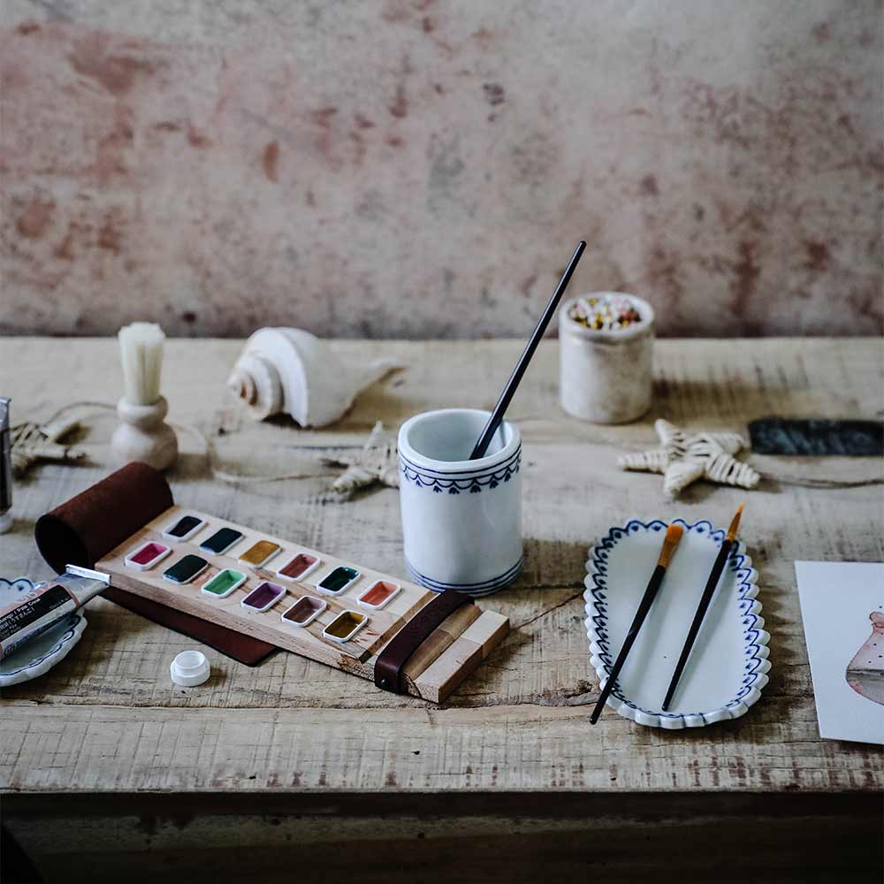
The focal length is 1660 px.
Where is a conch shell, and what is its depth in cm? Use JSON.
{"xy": [300, 377], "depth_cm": 123.4}
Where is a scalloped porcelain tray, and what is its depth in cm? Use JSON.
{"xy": [668, 623], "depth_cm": 103.1}
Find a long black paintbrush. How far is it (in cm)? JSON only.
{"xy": [526, 358], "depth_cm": 102.3}
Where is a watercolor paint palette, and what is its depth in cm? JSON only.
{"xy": [301, 601], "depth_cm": 102.9}
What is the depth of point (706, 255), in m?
1.361
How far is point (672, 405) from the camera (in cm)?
127.9
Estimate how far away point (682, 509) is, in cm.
114.5
